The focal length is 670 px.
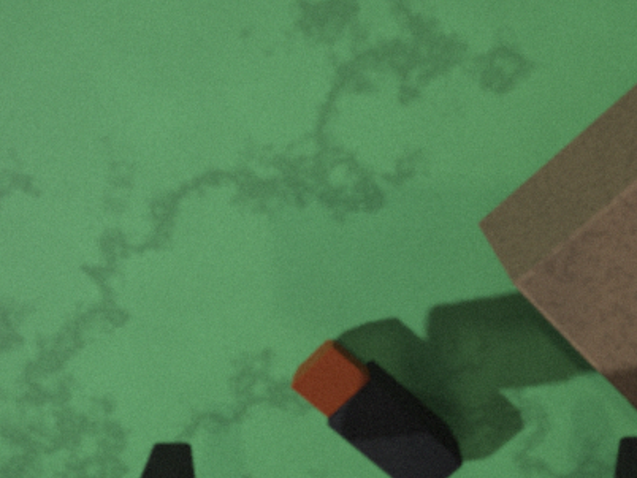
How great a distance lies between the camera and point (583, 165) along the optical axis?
0.144 meters

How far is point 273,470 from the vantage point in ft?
0.639

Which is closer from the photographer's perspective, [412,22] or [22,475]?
[412,22]

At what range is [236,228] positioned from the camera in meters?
0.172

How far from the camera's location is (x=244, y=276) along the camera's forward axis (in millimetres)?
176

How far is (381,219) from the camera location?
169 millimetres

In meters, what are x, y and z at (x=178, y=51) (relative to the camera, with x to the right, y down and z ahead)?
(-0.033, -0.044, 0.158)

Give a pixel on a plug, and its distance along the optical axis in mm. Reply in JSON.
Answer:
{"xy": [379, 418], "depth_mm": 172}

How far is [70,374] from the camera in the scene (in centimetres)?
18.8

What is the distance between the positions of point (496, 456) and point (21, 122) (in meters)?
0.155

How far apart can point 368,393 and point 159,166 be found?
7.7 centimetres

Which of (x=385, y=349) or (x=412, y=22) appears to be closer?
(x=412, y=22)

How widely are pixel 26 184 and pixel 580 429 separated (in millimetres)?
162

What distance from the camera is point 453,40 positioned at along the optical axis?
154mm

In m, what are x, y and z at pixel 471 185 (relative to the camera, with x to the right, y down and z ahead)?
(0.038, -0.013, 0.165)

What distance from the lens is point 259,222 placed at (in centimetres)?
17.1
